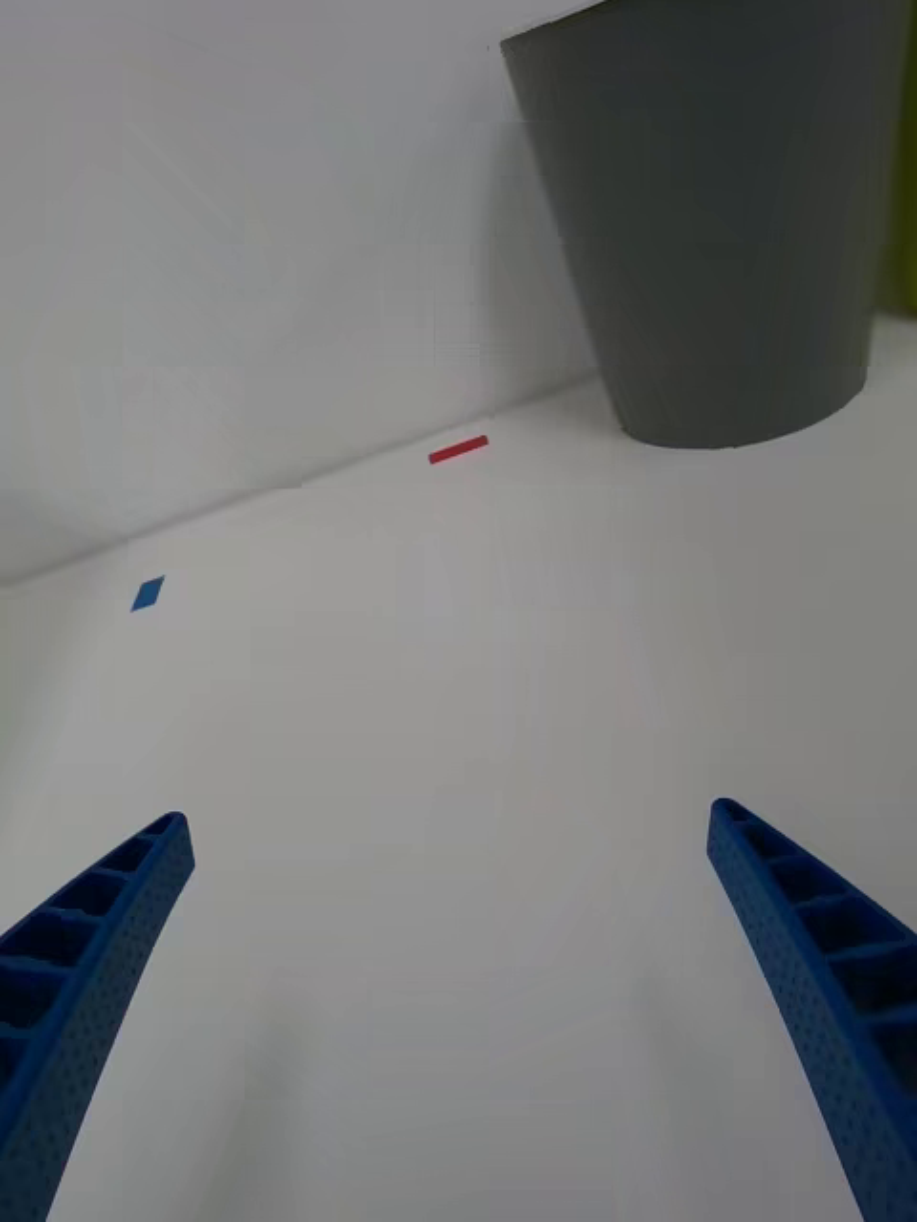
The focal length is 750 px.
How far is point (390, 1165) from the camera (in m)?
0.197
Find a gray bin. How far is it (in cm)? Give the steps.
Position in the image: (736, 210)
Opposite edges: (556, 225), (885, 225)
Size in pixels = 885 - 556 = 329 px
Real size: about 17.1 cm
Depth = focal length * real size / size in pixels = 750 * 17.1 / 329 = 39.0 cm
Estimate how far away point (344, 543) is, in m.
0.497
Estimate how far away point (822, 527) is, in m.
0.359
